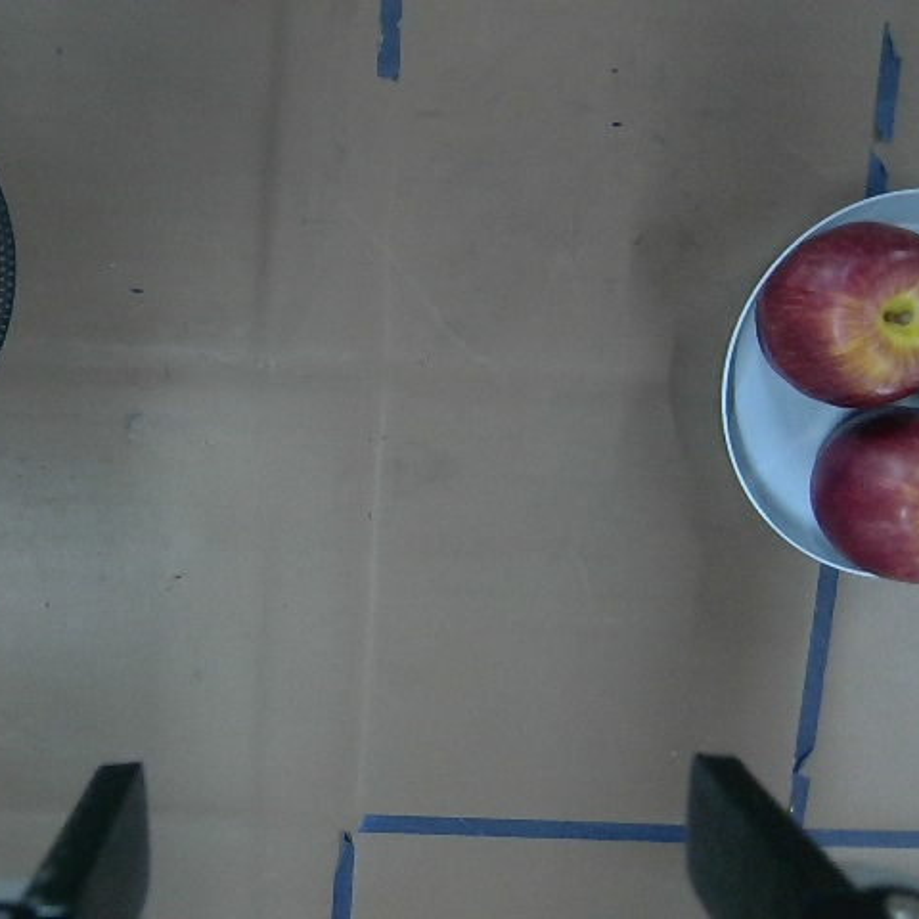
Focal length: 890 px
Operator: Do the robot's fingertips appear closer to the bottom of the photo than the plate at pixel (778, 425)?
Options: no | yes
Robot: yes
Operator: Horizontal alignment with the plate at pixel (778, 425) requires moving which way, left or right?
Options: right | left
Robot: right
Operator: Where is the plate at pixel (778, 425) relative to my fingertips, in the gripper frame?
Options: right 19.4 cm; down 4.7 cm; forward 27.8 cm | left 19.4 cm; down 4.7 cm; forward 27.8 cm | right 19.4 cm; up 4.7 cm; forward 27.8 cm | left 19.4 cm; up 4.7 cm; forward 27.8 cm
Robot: right 19.4 cm; up 4.7 cm; forward 27.8 cm
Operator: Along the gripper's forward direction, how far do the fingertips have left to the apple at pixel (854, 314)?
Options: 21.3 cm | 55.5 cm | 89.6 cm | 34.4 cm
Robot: 21.3 cm
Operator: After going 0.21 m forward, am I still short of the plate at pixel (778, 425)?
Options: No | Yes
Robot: Yes
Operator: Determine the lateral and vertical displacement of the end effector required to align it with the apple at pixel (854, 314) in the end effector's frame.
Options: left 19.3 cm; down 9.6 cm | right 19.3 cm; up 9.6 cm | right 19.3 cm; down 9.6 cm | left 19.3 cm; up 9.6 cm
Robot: right 19.3 cm; up 9.6 cm
